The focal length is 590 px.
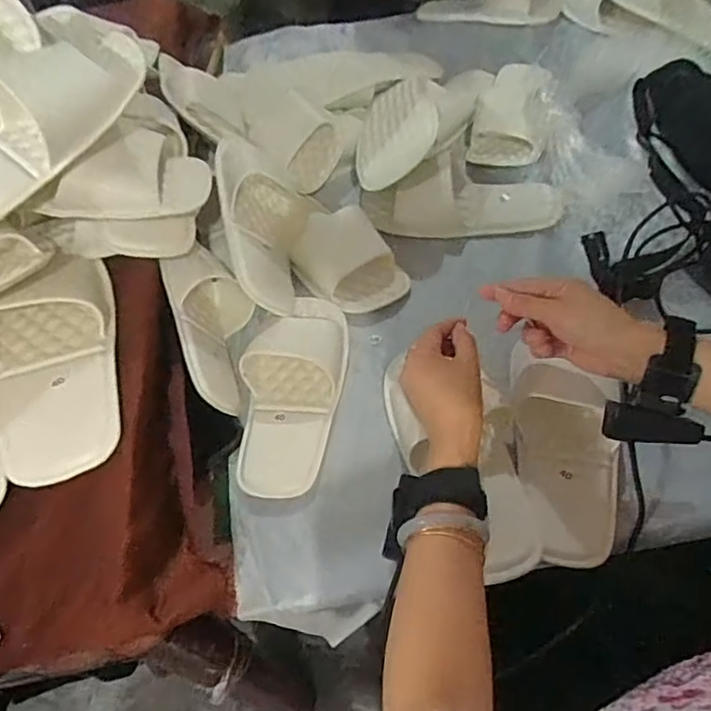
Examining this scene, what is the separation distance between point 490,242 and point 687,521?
370 mm

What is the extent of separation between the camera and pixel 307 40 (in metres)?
1.092

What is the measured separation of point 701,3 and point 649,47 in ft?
0.563

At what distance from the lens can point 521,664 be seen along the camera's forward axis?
51.4cm

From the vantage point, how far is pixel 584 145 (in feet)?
2.417

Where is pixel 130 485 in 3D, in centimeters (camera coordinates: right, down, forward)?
(-16.5, 9.6, 43.5)

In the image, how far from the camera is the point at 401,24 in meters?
1.108

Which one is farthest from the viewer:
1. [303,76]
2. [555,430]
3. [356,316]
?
[303,76]

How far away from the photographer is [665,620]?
1.624 ft

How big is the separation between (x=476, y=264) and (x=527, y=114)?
0.239 meters

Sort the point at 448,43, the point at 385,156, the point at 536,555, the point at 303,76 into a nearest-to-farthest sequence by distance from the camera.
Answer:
1. the point at 536,555
2. the point at 385,156
3. the point at 303,76
4. the point at 448,43

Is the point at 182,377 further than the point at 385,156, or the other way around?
the point at 385,156

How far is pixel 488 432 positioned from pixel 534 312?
11.5cm

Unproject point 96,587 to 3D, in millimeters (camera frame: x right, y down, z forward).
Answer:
(-175, 157, 398)

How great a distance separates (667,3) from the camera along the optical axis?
0.898 metres

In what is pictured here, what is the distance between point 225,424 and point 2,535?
199 mm

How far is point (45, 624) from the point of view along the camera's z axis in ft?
1.274

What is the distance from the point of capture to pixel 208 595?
409 mm

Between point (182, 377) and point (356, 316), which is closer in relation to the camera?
point (182, 377)

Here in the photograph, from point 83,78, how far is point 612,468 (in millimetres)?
558

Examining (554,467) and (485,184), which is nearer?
(554,467)

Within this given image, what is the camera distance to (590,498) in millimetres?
489

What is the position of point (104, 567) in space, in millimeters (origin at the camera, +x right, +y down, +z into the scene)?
(-172, 145, 404)
